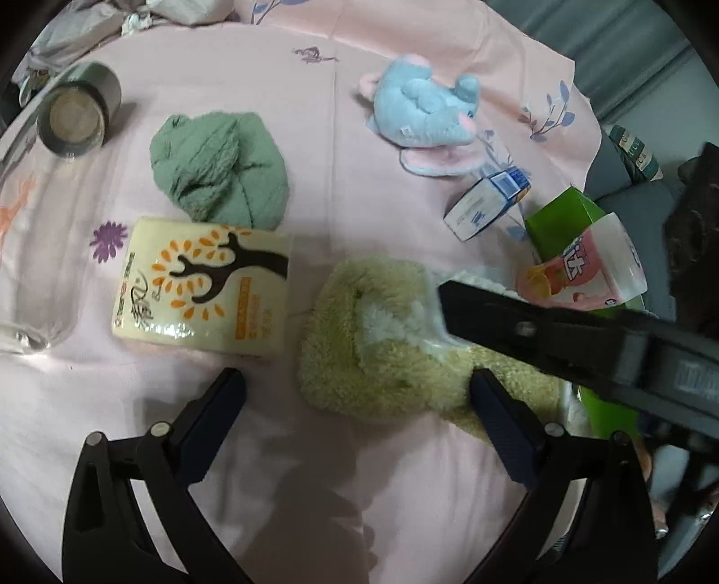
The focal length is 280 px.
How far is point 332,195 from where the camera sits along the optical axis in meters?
0.157

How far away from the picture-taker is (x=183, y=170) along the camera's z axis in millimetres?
85

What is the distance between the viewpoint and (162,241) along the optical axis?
0.283ft

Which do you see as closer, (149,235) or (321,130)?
(149,235)

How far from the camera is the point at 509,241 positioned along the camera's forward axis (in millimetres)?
223

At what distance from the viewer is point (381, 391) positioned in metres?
0.107

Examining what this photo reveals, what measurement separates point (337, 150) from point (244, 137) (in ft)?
0.232

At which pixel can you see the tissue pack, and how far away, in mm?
[202,288], 89 mm

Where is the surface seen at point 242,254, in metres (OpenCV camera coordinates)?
(-0.045, -0.015, 0.099)

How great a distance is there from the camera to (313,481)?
0.098m

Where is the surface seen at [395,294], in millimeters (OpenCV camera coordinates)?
(15, 0, 114)

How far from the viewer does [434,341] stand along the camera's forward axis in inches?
4.32

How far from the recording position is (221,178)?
0.326 ft

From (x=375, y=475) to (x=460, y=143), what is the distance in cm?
21.3

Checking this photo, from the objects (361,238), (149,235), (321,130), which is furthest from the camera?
(321,130)

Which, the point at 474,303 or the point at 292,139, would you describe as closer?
the point at 474,303

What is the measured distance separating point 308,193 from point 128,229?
10.5 centimetres

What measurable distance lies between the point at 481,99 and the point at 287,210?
492 mm
